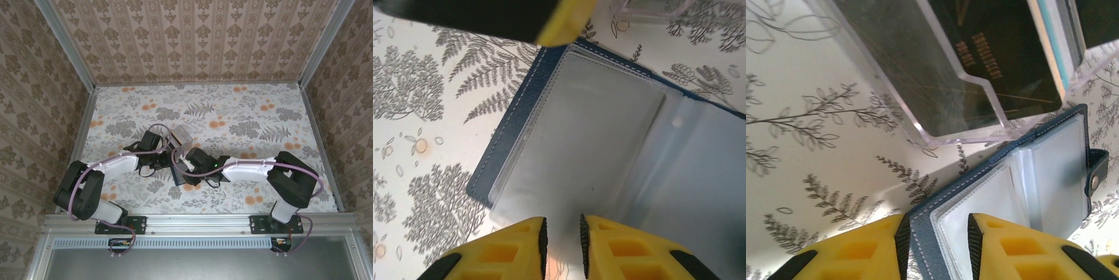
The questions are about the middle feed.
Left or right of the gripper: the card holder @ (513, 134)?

Left

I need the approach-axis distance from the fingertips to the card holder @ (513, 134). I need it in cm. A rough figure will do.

5cm

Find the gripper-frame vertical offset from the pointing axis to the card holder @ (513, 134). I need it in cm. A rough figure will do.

2cm up

